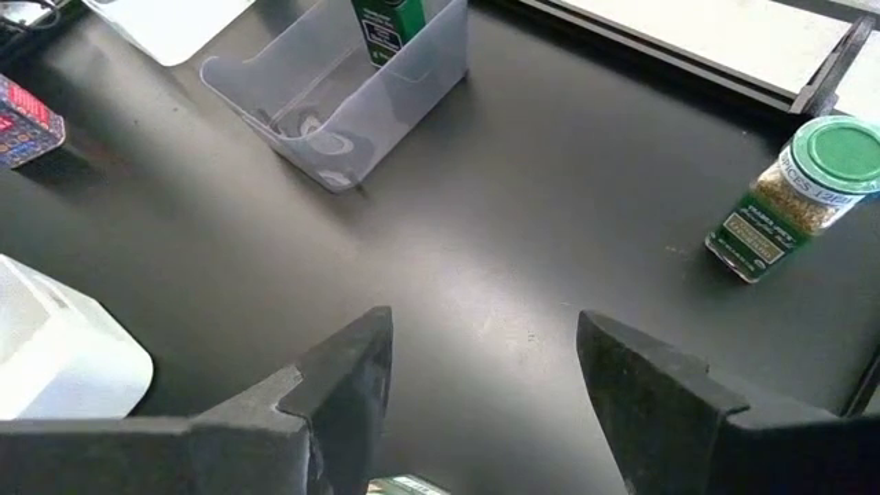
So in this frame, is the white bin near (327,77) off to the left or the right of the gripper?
left

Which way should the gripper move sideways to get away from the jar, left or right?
left

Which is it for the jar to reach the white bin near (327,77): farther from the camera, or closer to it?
farther

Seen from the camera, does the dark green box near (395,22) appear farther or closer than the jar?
farther

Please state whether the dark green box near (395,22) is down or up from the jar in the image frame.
up

